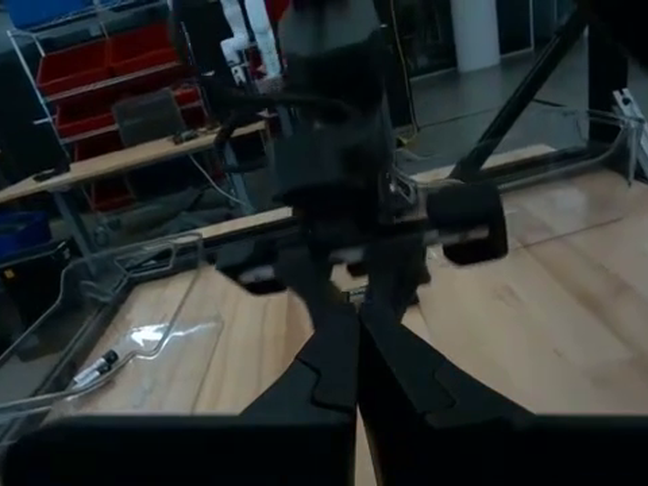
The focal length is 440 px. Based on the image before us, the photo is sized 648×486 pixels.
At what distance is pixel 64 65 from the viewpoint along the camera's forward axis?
3.324 metres

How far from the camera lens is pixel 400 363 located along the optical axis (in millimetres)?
72

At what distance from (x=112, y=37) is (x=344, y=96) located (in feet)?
12.414

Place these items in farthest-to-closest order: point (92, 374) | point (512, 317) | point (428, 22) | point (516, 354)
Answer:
point (428, 22) → point (92, 374) → point (512, 317) → point (516, 354)

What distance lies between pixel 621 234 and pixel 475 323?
214 millimetres

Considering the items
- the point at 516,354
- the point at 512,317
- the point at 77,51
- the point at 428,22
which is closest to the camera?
the point at 516,354

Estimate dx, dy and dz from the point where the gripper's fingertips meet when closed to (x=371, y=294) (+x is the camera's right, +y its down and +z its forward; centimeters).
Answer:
(2.1, 1.1, 14.9)

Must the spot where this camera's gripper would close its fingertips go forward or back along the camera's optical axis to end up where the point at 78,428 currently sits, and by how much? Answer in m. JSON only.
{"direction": "back", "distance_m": 0.076}

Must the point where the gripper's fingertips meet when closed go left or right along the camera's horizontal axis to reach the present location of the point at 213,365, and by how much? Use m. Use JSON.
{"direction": "left", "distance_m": 0.118}

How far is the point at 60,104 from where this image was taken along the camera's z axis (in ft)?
10.935

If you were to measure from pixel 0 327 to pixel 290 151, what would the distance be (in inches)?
108.06

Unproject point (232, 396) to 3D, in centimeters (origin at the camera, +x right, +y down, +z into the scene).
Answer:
(-8.2, 13.7, 38.8)

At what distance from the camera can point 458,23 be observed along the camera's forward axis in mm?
5143

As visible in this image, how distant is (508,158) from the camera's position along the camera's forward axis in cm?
68.2

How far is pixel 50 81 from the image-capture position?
3290 millimetres

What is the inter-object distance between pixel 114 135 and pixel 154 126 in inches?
14.53

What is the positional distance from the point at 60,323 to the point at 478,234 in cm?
47.1

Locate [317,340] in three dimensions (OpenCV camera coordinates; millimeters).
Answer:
(-1, 18, 82)

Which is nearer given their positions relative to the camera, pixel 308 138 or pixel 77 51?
pixel 308 138

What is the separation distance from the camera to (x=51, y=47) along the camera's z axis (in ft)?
11.003

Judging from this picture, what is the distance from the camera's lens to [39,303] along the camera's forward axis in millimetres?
2202

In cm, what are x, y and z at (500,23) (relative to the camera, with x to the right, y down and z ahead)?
(209.0, -260.6, 523.5)

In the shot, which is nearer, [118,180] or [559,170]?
[559,170]

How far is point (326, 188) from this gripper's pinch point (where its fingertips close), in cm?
14.5

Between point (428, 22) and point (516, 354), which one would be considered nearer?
point (516, 354)

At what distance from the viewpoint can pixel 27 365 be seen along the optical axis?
438 millimetres

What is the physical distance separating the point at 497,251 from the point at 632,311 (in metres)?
0.190
